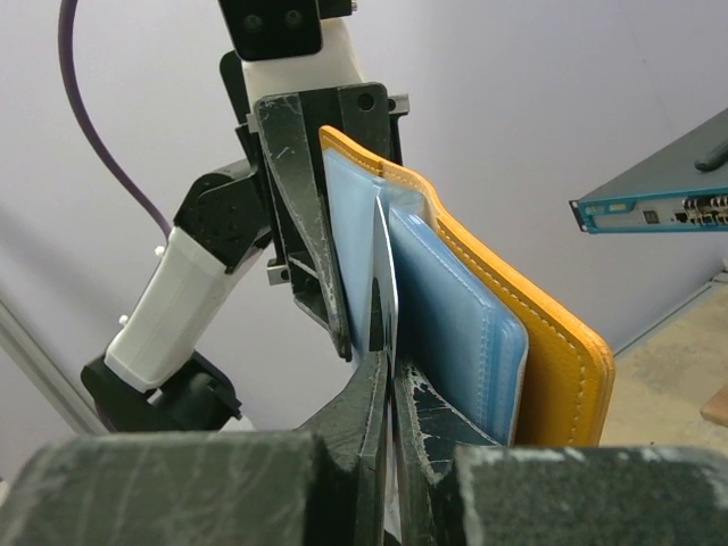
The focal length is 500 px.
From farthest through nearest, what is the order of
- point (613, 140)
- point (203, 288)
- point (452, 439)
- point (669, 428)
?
point (613, 140) > point (669, 428) > point (203, 288) > point (452, 439)

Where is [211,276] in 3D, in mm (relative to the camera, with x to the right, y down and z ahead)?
(-116, 3, 387)

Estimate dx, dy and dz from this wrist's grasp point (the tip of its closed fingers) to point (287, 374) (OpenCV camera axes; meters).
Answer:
(-0.126, 0.130, 0.626)

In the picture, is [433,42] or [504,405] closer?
[504,405]

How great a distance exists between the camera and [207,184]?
1.125ft

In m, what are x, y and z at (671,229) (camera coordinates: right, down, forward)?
(0.295, -0.042, 0.451)

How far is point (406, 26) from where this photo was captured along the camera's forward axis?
0.727m

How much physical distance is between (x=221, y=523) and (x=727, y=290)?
0.960 metres

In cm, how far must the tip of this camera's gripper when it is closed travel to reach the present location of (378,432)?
6.5

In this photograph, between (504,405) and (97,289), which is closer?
(504,405)

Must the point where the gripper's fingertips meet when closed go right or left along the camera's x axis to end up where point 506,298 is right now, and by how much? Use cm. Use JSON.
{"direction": "right", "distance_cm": 2.2}

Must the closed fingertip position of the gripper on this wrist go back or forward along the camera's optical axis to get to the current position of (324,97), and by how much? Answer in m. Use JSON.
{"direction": "forward", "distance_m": 0.082}

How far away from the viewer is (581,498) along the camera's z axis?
29 millimetres

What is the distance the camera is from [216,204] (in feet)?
1.137

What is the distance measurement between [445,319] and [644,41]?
88.7 centimetres

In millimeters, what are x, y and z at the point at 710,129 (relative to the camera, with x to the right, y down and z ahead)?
(400, -166, 540)

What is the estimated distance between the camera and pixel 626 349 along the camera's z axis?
0.824m

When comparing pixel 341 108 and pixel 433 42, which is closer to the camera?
pixel 341 108

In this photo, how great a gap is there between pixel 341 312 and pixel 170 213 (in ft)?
1.966

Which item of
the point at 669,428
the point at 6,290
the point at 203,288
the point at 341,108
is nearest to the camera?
the point at 341,108

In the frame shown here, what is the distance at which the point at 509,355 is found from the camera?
0.096 m

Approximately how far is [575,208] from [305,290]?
430 mm

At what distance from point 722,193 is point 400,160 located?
0.300m

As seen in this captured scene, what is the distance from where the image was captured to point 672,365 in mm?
695

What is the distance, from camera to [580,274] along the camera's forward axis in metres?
0.832

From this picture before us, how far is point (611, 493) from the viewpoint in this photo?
30mm

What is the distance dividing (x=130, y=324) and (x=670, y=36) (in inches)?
32.94
